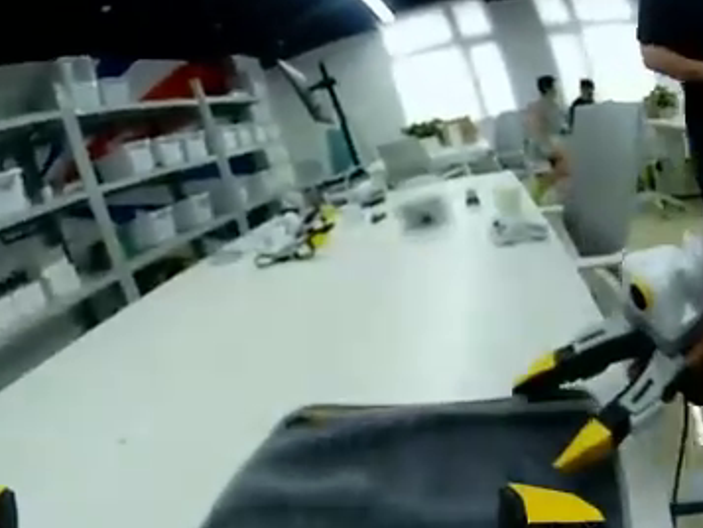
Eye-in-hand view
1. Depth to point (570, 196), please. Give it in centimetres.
121.1
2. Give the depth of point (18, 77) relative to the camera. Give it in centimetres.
223.5
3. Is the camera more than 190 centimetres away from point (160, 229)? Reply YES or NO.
YES
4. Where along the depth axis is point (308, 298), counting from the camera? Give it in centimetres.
82.8
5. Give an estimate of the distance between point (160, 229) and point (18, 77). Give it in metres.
1.761
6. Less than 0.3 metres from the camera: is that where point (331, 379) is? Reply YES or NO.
NO
